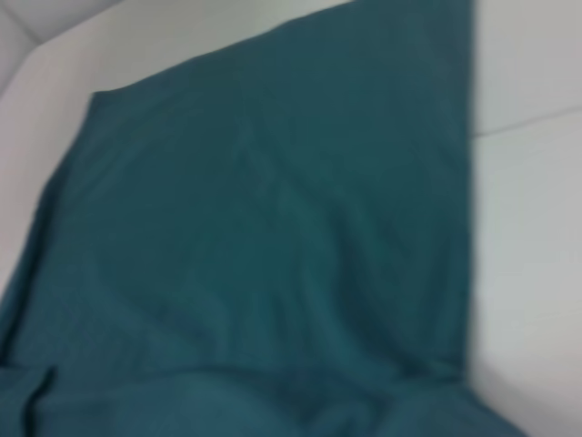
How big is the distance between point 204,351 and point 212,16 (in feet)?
1.788

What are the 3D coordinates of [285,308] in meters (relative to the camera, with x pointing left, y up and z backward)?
(0.008, -0.063, -0.392)

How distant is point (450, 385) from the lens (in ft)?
0.963

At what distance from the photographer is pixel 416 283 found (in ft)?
1.140

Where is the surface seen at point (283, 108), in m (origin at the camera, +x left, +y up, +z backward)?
(0.014, 0.111, -0.551)

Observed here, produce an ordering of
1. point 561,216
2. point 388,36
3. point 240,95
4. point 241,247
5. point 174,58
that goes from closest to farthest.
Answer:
1. point 561,216
2. point 241,247
3. point 388,36
4. point 240,95
5. point 174,58

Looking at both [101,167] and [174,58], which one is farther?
[174,58]

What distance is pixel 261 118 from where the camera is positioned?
1.839 feet

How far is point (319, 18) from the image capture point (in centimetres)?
62.6

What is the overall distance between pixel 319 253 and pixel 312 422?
127mm

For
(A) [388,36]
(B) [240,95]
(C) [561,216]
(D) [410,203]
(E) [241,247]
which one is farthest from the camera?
(B) [240,95]

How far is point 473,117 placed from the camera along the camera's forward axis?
413 mm

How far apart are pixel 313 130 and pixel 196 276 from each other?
168 millimetres

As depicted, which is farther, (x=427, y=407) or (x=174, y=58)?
(x=174, y=58)

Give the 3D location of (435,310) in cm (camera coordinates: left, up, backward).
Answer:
(-8.2, -5.4, -32.8)

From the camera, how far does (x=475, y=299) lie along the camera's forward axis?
32.2 cm

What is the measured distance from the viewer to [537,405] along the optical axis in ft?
0.889

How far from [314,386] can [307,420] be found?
0.021 metres

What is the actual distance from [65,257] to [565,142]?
482 mm

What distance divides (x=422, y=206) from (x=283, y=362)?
14.3 cm

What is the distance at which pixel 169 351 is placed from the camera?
0.423 metres

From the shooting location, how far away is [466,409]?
282 mm

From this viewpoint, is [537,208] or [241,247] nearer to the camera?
[537,208]
